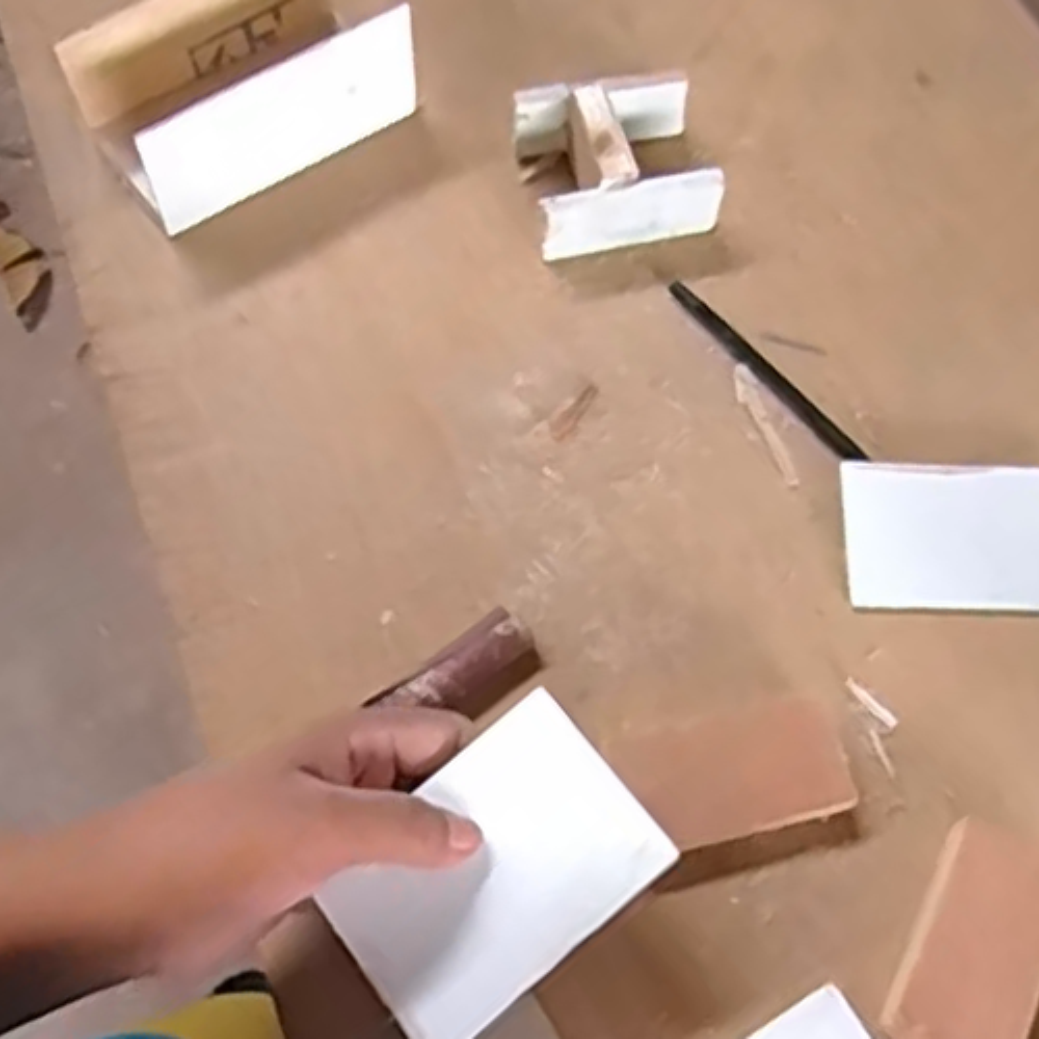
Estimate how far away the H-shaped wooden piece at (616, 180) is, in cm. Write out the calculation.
Opposite edges: (539, 205), (722, 171)
Physical span ≈ 9.0 cm
Span in pixels = sqrt((722 - 539)^2 + (205 - 171)^2) = 186 px
Focal length ≈ 1180 px
Depth = focal length * physical span / span in pixels = 1180 * 9.0 / 186 = 57.1 cm
